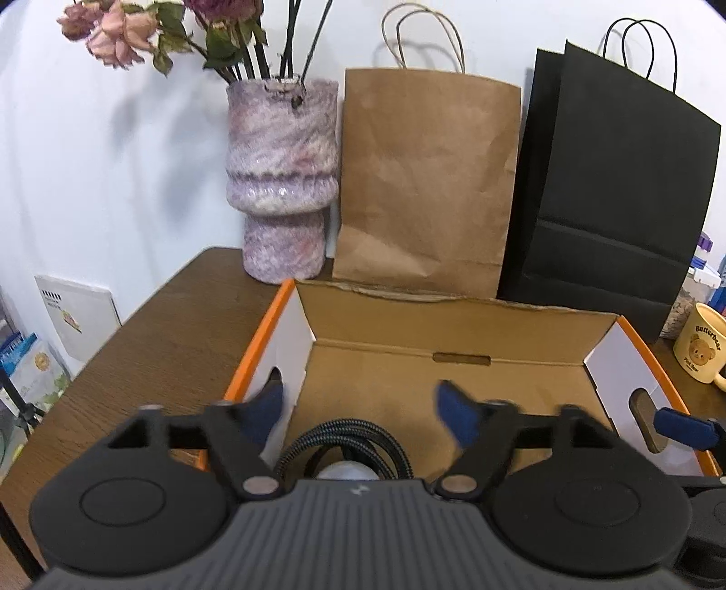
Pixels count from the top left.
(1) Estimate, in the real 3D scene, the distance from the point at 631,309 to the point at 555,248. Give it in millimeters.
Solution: 151
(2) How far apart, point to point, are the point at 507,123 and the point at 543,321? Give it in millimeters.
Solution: 219
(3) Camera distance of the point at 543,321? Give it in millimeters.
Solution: 284
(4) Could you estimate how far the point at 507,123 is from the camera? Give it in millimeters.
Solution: 314
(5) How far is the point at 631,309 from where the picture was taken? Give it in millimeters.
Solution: 332
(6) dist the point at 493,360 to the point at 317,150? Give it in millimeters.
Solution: 278
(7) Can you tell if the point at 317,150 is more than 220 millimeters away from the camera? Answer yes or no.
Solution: yes
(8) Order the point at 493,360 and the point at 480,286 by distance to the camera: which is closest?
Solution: point at 493,360
